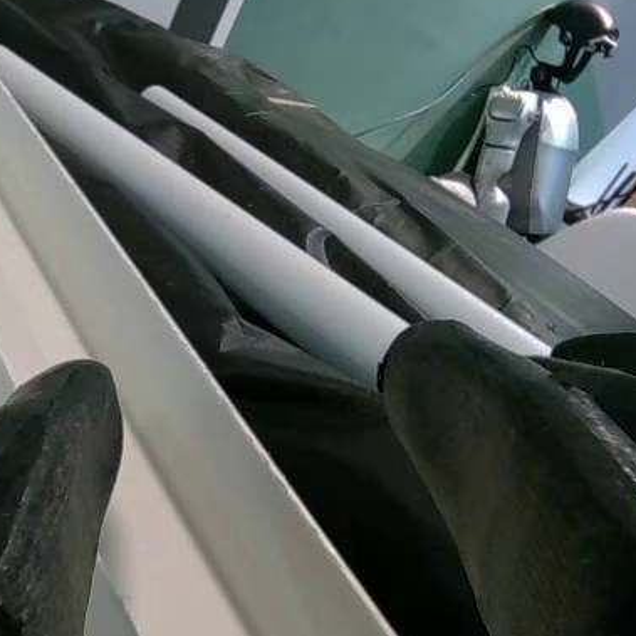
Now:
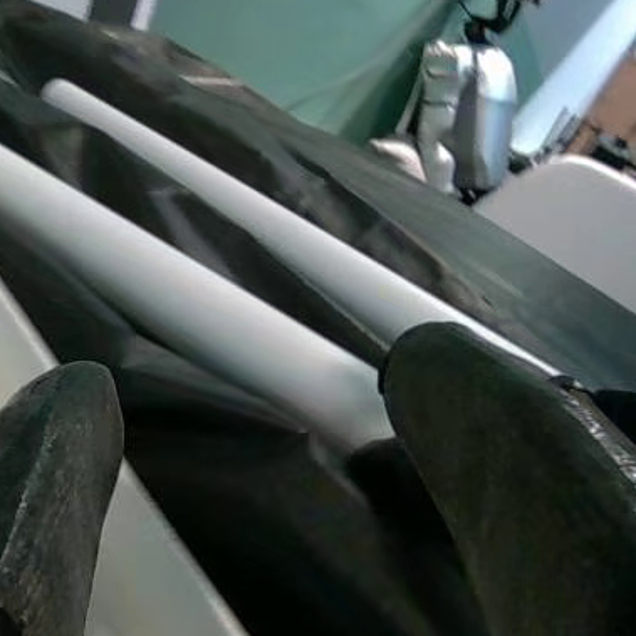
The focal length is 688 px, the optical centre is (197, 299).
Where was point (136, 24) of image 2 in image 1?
[212, 44]
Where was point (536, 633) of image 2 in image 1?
on the gripper
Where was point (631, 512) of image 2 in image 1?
on the gripper
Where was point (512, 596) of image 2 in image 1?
on the gripper
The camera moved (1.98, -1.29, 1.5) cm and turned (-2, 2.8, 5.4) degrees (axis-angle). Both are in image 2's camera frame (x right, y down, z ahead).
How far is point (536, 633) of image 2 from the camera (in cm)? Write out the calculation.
In image 1: it moves with the camera, so can't triangulate
Depth by eye ≈ 6.9 cm
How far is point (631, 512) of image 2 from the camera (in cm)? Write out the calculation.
In image 1: it moves with the camera, so can't triangulate
Depth by eye ≈ 6.0 cm
